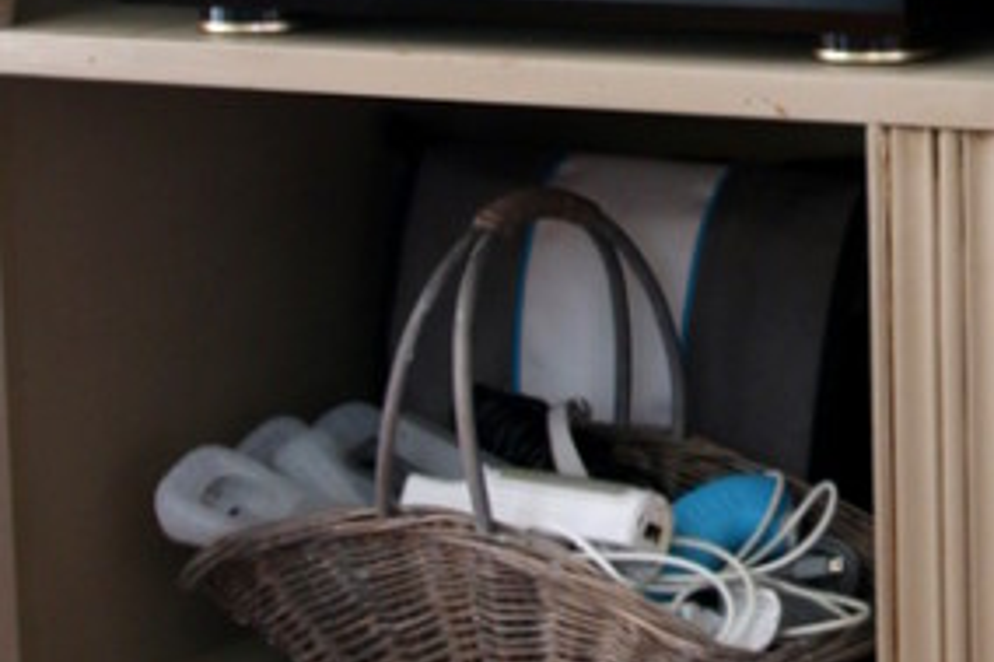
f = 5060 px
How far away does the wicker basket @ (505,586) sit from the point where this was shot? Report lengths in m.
1.984
